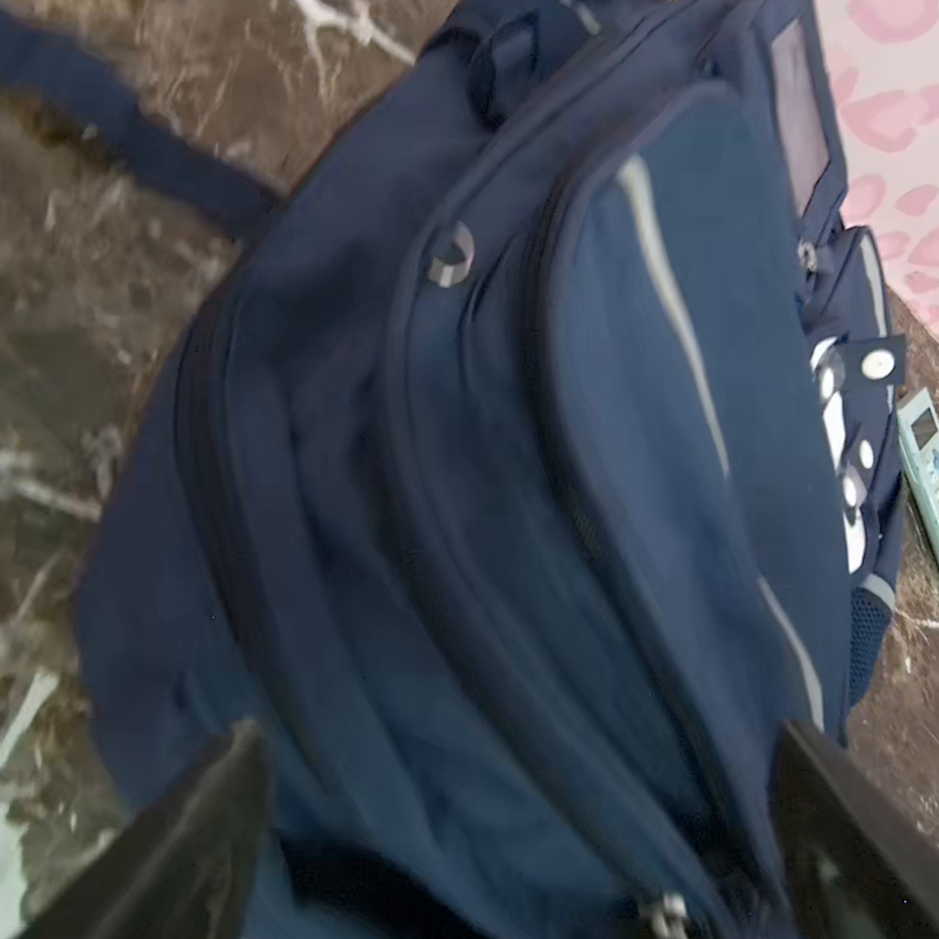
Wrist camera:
Q: Camera view: the navy strap seen at (29,57) left or right of the gripper?
A) right
B) left
A: B
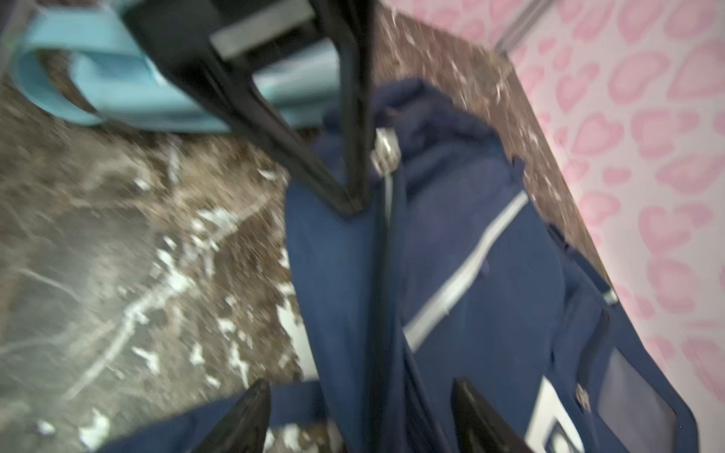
Q: Camera view: the large navy-blue fabric backpack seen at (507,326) left or right of the gripper?
A) right
B) left
A: A
